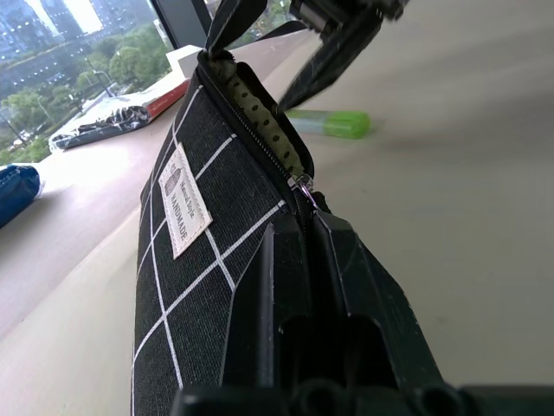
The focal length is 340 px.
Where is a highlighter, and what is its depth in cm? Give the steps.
Location: (328, 124)
Edges: (329, 111), (329, 135)
Size in pixels = 135 - 111 = 24 px
Real size ≈ 2.2 cm
Depth = focal length × real size / size in pixels = 340 × 2.2 / 24 = 31.2 cm
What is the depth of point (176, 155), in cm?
18.4
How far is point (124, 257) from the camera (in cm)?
26.7
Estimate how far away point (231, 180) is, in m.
0.135
